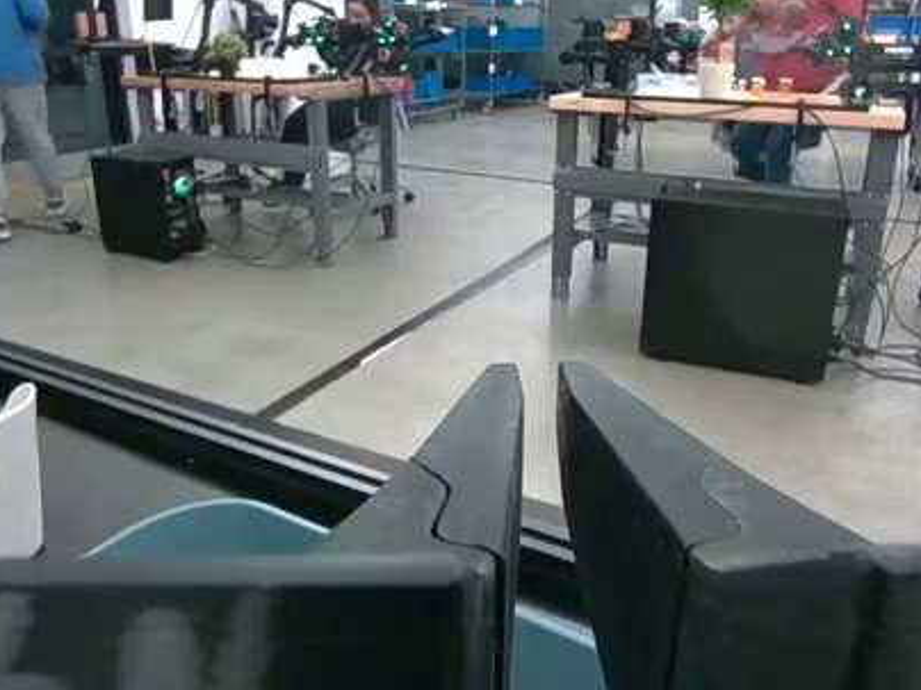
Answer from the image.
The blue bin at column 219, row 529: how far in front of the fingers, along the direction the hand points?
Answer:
11.6 centimetres forward.
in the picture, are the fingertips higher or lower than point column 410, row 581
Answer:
In the picture, the fingertips appear higher than point column 410, row 581.
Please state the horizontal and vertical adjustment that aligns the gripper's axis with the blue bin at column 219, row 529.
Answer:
It's 10.3 centimetres to the left and 12.0 centimetres down in the gripper's frame.
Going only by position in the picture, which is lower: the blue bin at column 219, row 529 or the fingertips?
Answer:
In the picture, the blue bin at column 219, row 529 appears lower than the fingertips.
